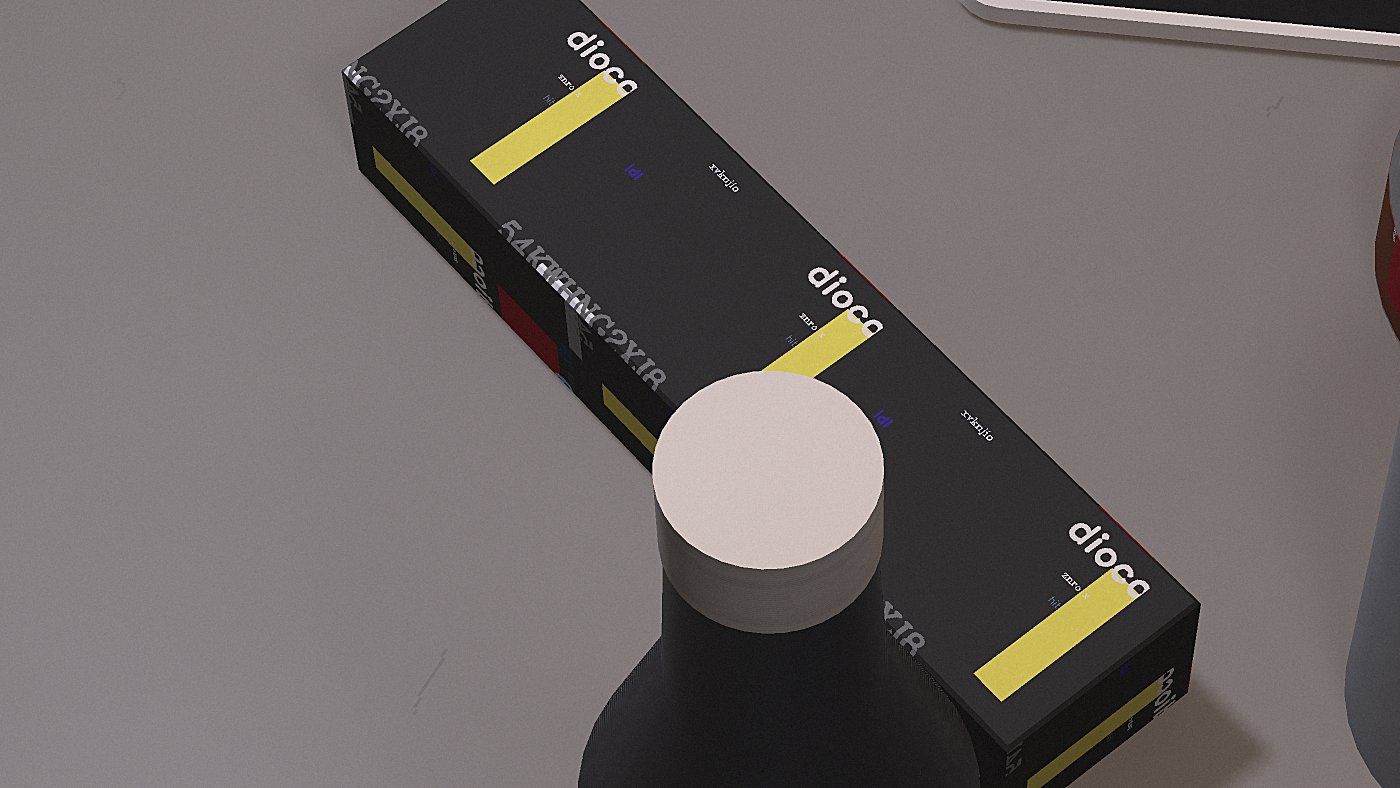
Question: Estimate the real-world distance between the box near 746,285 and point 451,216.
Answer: About 2.6 inches apart.

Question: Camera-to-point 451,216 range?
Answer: Point 451,216 sits about 31.8 inches away.

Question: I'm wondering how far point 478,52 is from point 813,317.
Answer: Just about 3.6 inches.

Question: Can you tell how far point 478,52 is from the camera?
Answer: It's 31.9 inches away.

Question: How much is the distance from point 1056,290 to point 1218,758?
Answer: Around 4.3 inches.

